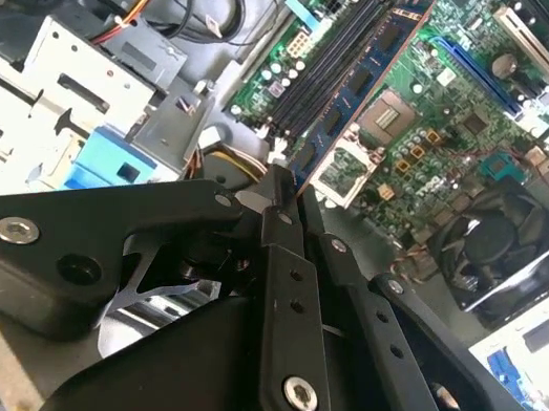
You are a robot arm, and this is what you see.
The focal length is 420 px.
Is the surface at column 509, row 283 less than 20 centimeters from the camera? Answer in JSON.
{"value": false}
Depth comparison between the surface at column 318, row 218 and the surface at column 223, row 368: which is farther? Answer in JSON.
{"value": "surface at column 318, row 218"}
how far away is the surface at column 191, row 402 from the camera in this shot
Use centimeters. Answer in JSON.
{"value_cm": 6.2}
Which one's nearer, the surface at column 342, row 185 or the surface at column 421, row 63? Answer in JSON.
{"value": "surface at column 421, row 63"}
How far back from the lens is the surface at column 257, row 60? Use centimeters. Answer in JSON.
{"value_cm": 36.0}
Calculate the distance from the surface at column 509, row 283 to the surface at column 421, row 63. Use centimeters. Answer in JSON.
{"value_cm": 19.0}
